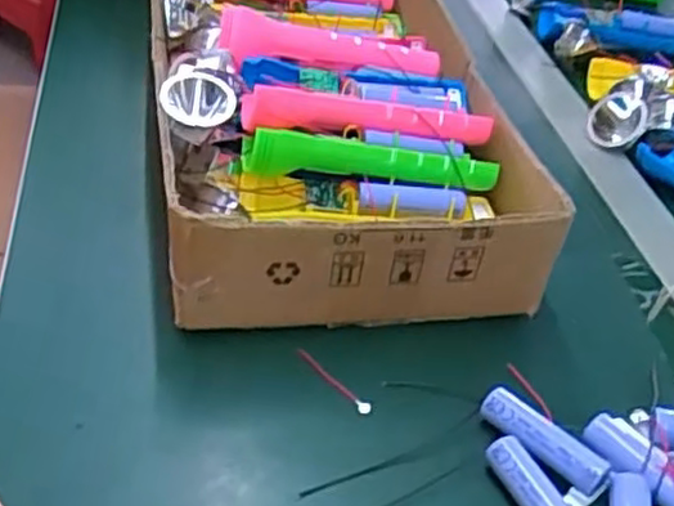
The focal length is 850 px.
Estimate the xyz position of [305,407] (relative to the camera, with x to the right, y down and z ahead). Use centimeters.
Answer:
(-1.6, 7.9, 43.4)

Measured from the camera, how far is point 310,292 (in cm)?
45.3

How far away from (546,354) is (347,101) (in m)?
0.189

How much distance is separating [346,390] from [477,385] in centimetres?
7.0

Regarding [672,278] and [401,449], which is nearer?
[401,449]

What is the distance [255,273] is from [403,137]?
150 millimetres

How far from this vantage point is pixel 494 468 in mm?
399

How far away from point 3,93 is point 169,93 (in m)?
0.509

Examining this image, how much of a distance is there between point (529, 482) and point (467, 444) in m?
0.042

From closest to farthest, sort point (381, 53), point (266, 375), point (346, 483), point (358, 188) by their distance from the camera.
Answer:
point (346, 483) < point (266, 375) < point (358, 188) < point (381, 53)

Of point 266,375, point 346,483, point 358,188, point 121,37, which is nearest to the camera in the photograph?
point 346,483

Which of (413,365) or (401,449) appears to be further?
(413,365)

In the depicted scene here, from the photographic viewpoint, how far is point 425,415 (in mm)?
434

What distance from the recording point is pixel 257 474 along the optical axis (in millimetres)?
399

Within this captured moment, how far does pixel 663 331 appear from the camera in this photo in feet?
1.636

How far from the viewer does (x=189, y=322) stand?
1.492 feet

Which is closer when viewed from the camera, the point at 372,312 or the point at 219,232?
the point at 219,232

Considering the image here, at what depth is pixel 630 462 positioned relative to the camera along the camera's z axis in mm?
401

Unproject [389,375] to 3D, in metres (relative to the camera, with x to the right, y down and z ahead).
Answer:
(0.028, 0.065, 0.452)

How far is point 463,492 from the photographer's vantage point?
1.318ft

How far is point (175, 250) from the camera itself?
1.406ft

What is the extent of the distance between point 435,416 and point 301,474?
0.256 feet

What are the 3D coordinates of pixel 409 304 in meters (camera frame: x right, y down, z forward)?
(0.040, 0.028, 0.471)
